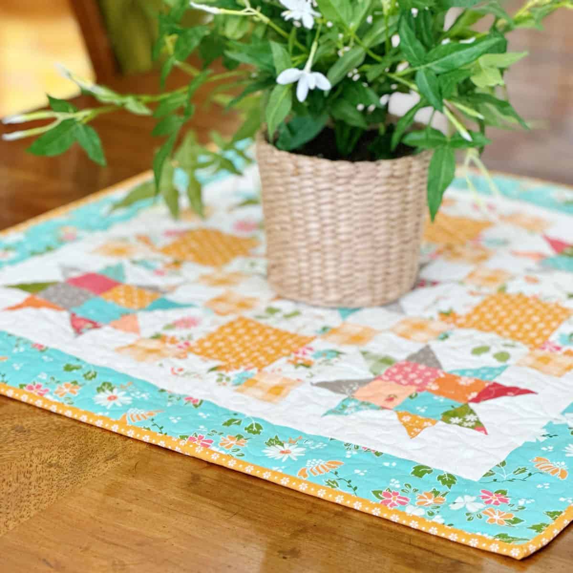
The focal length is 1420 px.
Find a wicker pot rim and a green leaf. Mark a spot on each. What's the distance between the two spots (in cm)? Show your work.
Wicker pot rim: at (337, 162), depth ~ 128.6 cm
Green leaf: at (462, 53), depth ~ 116.5 cm
Difference in the image plane ~ 12.7 cm
Depth difference = 128.6 - 116.5 = 12.1 cm
Total distance = sqrt(difference in the image plane**2 + depth difference**2) = sqrt(12.7**2 + 12.1**2) = 17.5 cm
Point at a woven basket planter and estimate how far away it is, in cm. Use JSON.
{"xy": [343, 226], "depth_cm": 131.9}
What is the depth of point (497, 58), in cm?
120.6
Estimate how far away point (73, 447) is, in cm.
115.6
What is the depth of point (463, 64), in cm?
116.9
